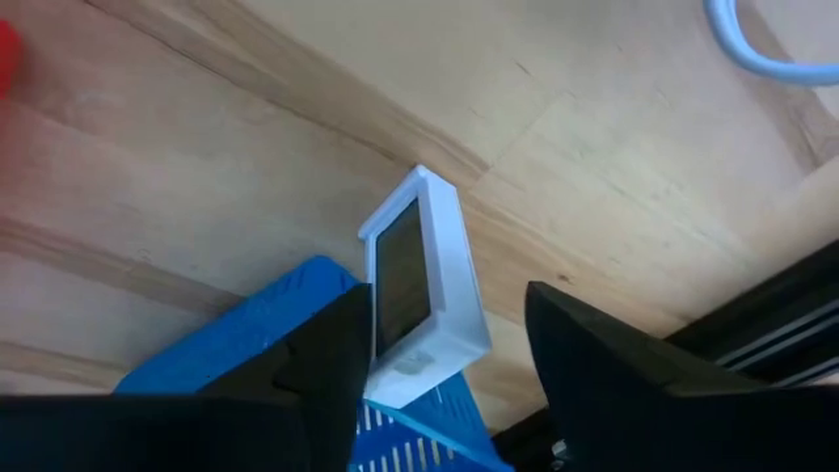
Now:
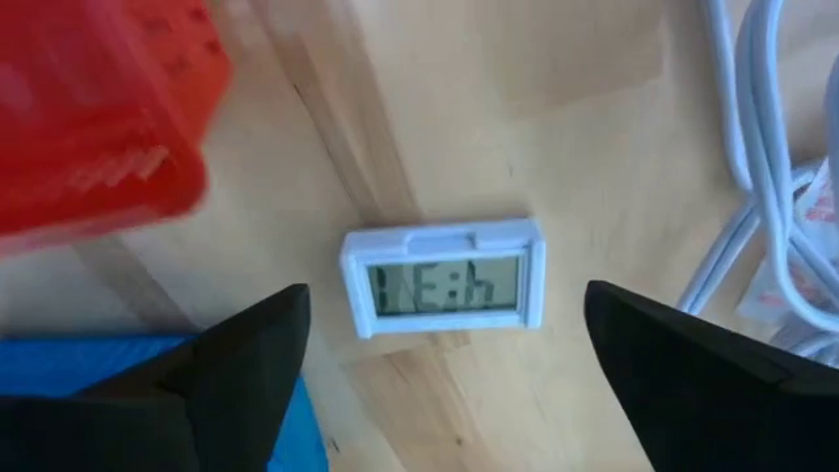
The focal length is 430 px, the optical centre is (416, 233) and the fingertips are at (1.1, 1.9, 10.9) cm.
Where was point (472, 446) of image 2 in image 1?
[583, 278]
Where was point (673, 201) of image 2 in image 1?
out of view
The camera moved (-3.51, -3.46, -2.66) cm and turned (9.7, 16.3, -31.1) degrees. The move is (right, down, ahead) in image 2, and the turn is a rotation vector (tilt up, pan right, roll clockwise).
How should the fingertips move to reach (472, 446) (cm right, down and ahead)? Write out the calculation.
In image 1: (583, 278)
Lens distortion: small
Without the rotation = (583, 278) rotated by (-9.7, -16.3, 31.1) degrees = (398, 394)
Shift in x = 398 - 472 = -74 px
Pixels from centre = 398 - 416 = -18 px
Depth = (focal length * move right - pixels from centre * move ahead) / shift = (430 * (-3.51) - (-18) * (-2.66)) / (-74) = (-1509.3 - 47.88) / (-74) = -1557.18 / (-74) = 21.0 cm
Right of the camera = (x - centre x) * depth / focal length = (472 - 416) * 21.0 / 430 = 2.7 cm
Down from the camera = (y - centre y) * depth / focal length = (446 - 233) * 21.0 / 430 = 10.4 cm
From the fingertips = (right, down, depth) - fingertips = (2.7, 10.4, 21.0) - (1.1, 1.9, 10.9) = (1.6, 8.5, 10.1) cm
Would the fingertips close on that exact spot? no
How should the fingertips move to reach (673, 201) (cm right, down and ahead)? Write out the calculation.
In image 1: out of view, so can't triangulate
Depth by eye ~ 14.2 cm
Right of the camera = (x - centre x) * depth / focal length = (673 - 416) * 14.2 / 430 = 8.5 cm
Down from the camera = (y - centre y) * depth / focal length = (201 - 233) * 14.2 / 430 = -1.1 cm
From the fingertips = (right, down, depth) - fingertips = (8.5, -1.1, 14.2) - (1.1, 1.9, 10.9) = (7.4, -3.0, 3.3) cm
Would the fingertips close on that exact spot? no
